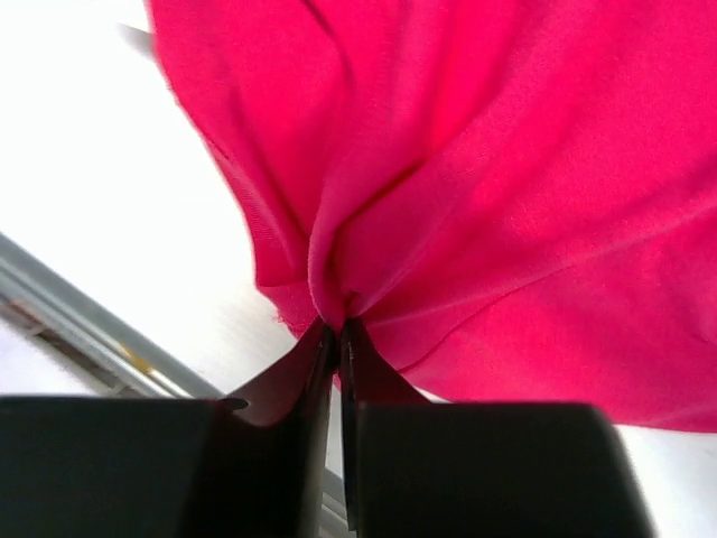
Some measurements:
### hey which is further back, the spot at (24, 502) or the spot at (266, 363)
The spot at (266, 363) is further away.

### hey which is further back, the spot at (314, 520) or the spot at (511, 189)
The spot at (511, 189) is further away.

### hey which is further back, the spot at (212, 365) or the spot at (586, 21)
The spot at (212, 365) is further away.

